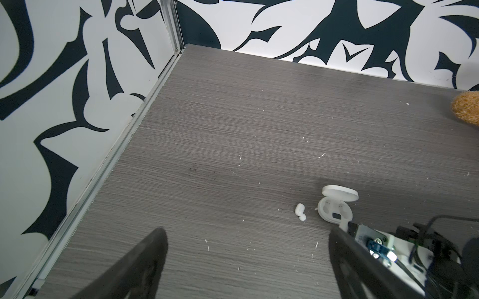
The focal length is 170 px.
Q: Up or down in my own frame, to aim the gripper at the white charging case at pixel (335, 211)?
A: down
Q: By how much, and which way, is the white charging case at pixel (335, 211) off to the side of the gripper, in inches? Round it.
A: right by 6
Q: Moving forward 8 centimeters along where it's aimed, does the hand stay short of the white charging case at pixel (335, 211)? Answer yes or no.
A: Yes
